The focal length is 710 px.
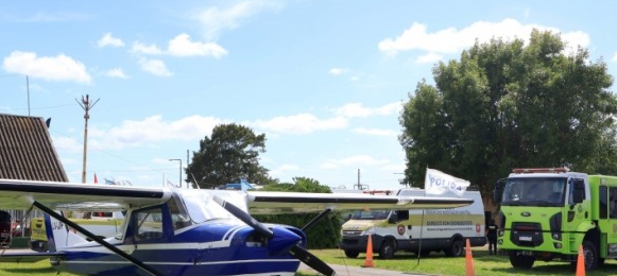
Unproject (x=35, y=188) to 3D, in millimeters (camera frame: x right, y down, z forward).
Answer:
(-3005, 555, 7625)

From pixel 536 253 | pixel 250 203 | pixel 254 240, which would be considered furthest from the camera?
pixel 536 253

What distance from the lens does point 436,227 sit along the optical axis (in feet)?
84.2

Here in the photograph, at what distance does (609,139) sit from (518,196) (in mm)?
24789

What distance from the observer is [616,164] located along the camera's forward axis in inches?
1711

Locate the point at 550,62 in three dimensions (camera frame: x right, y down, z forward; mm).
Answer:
(13671, -4284, 40777)

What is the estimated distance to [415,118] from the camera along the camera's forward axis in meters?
40.6

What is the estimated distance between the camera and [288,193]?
10.5 meters

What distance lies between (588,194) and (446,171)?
2079 cm

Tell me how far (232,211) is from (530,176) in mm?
13802

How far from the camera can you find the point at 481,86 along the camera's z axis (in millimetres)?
39314

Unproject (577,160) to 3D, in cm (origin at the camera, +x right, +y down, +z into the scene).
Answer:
(1468, 126, 3940)

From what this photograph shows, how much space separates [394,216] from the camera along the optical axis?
2429cm

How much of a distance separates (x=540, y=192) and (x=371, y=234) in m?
6.37

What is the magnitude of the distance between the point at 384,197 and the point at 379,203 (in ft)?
0.53

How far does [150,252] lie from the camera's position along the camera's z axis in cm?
858

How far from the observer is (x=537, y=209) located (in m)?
19.3

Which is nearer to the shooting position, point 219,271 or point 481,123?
point 219,271

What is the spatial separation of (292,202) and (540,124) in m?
30.5

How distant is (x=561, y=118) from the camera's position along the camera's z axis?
127ft

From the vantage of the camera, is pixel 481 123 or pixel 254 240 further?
pixel 481 123

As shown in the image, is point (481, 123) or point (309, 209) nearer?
point (309, 209)

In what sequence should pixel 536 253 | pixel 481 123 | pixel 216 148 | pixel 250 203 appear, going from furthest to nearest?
pixel 216 148 → pixel 481 123 → pixel 536 253 → pixel 250 203
